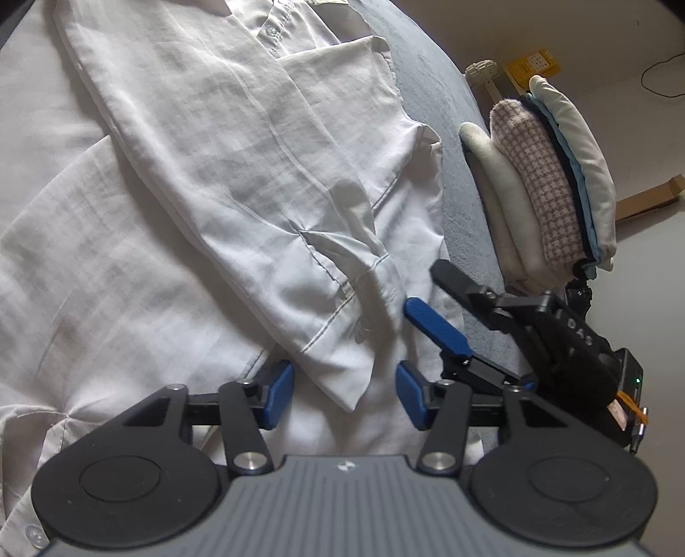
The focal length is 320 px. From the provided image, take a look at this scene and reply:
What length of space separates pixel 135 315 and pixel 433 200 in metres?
0.267

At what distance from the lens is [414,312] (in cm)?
22.7

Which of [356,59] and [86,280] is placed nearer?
[86,280]

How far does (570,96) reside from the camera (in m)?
1.283

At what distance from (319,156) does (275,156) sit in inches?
1.45

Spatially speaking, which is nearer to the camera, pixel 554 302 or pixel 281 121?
pixel 554 302

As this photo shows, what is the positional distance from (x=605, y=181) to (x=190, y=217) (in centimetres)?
46.3

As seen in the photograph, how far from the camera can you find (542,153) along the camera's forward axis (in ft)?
1.239

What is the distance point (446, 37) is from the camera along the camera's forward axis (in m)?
1.143

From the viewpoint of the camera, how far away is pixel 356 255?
0.200 m

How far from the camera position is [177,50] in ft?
0.451

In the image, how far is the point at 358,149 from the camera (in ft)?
0.862

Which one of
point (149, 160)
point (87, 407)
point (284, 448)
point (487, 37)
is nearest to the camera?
point (87, 407)

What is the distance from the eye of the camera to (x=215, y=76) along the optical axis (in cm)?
15.6

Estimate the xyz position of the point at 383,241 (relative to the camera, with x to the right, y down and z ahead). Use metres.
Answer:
(0.031, -0.043, 0.249)

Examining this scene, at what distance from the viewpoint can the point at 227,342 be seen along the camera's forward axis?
148 millimetres

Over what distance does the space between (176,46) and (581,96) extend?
217.8cm

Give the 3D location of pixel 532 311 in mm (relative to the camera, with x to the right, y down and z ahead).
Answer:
(100, 9, 150)

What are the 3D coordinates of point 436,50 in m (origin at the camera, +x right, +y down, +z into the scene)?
(0.273, -0.723, 0.717)

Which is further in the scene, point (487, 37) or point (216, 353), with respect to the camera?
point (487, 37)

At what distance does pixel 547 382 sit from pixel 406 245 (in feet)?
0.519

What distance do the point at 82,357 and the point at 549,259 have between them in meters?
0.497

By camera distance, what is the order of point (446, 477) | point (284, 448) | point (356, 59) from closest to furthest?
point (446, 477) < point (284, 448) < point (356, 59)
